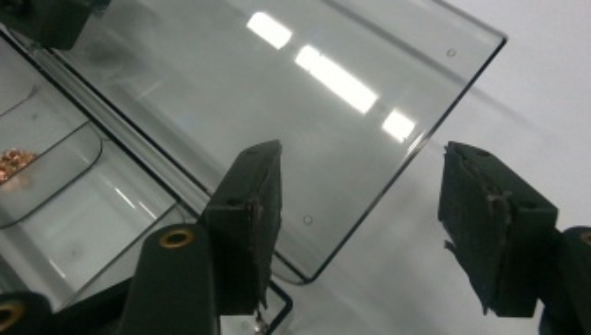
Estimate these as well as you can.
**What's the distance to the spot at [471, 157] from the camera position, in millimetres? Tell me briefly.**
89 mm, roughly.

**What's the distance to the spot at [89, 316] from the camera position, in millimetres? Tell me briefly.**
65 mm, roughly.

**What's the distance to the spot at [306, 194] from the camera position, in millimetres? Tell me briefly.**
181 mm, roughly.

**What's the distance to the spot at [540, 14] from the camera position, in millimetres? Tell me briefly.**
232 mm, roughly.

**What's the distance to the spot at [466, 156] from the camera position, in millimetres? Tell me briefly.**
89 mm, roughly.

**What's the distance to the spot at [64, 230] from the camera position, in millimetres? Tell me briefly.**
176 mm, roughly.

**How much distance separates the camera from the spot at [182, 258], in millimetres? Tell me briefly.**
About 67 mm.

